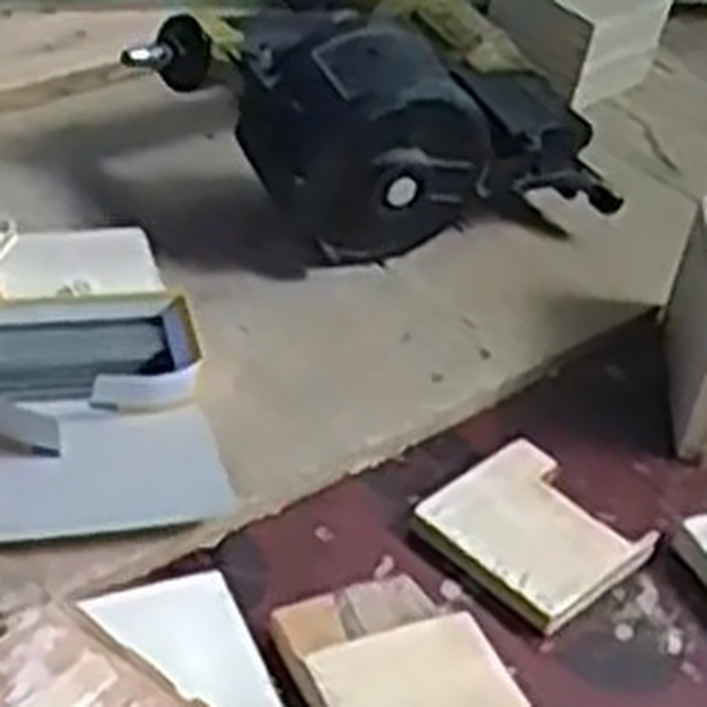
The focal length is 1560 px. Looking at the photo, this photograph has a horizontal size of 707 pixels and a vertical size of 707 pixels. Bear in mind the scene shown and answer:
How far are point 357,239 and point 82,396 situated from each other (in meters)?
0.206

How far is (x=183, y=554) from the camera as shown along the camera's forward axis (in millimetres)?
745

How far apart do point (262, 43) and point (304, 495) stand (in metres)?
0.281

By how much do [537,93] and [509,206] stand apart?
0.080 meters

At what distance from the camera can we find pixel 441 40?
998mm

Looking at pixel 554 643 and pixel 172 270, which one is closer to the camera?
pixel 554 643

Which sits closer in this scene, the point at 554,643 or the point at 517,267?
the point at 554,643

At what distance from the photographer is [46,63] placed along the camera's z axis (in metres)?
1.012

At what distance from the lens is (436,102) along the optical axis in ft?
2.820

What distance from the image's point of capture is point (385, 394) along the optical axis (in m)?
0.849

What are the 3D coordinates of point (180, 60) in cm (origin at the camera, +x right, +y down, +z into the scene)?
(-10.2, -17.4, 91.5)

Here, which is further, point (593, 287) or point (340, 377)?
point (593, 287)

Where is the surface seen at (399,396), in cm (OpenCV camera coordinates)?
(2.4, 2.3, 85.0)

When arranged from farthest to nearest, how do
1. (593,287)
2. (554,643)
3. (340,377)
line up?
1. (593,287)
2. (340,377)
3. (554,643)

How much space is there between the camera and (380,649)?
699 millimetres

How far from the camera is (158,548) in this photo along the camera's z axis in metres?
0.740

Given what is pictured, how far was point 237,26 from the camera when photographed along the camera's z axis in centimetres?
93.6

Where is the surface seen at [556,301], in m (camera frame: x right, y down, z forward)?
(0.117, -0.031, 0.931)

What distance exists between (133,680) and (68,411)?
17.2 centimetres

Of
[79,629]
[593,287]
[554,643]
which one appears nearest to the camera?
[79,629]

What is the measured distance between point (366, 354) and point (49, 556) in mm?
228

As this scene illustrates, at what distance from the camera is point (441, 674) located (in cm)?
69.1

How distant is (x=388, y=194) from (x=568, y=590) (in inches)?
9.78
